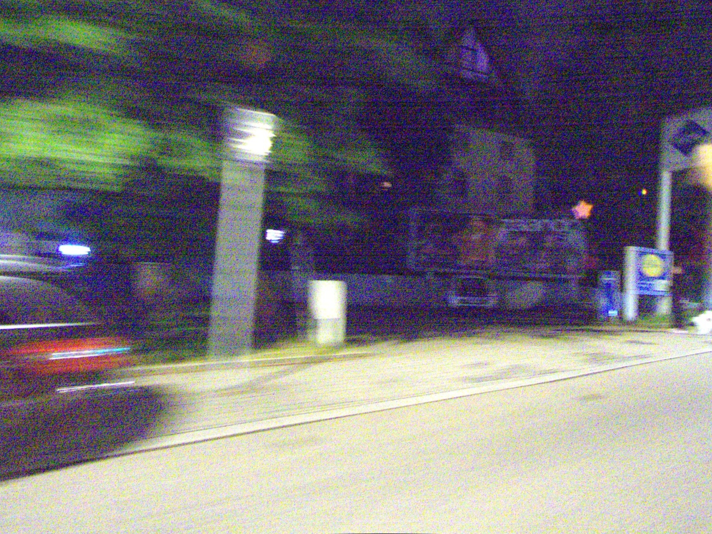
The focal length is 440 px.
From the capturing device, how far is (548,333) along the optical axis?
31.4ft

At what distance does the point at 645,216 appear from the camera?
15012mm

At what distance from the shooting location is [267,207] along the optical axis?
8.29m

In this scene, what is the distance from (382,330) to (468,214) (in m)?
11.1

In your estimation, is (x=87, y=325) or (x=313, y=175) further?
(x=313, y=175)

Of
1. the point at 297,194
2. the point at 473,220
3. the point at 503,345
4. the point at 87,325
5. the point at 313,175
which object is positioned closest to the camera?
the point at 87,325

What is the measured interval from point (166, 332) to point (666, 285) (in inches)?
462

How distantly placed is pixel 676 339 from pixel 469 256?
11149 millimetres

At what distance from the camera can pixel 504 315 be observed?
15097 millimetres

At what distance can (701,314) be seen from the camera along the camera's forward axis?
1195 cm

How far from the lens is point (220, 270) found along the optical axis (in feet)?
25.0

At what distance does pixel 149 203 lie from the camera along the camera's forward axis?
708 centimetres

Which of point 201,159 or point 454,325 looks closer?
point 201,159

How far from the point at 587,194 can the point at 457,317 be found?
698 centimetres

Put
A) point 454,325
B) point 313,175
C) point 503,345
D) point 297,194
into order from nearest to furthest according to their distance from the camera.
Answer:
point 313,175 → point 297,194 → point 503,345 → point 454,325

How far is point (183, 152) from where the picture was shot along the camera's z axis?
5368mm

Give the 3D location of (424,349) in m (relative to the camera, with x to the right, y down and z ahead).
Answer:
(1.26, 1.44, 7.91)

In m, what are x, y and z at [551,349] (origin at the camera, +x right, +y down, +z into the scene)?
(3.56, 1.46, 7.75)

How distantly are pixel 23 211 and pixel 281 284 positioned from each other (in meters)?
10.1

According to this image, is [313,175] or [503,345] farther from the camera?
[503,345]

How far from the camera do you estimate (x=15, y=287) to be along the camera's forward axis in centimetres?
332

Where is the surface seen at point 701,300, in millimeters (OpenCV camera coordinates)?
(12003, 1121, 14386)

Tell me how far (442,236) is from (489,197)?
923 cm
